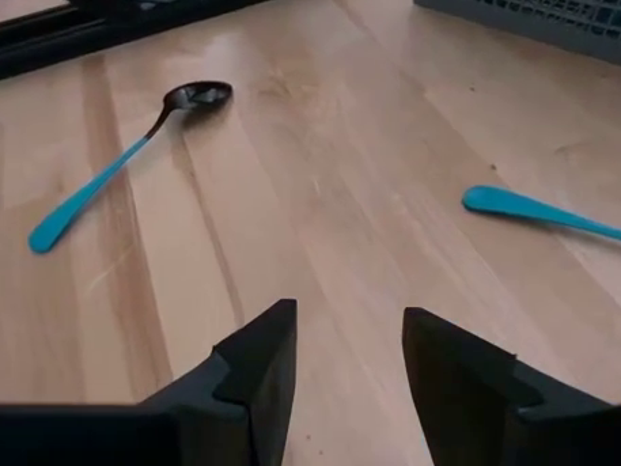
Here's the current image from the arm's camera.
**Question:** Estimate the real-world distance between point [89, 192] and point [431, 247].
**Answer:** 23.7 cm

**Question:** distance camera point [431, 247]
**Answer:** 26.5 cm

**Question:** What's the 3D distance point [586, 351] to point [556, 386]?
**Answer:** 19.3 cm

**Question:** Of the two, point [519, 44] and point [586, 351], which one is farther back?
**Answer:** point [519, 44]

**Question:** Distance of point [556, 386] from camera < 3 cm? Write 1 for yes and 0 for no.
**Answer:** 0

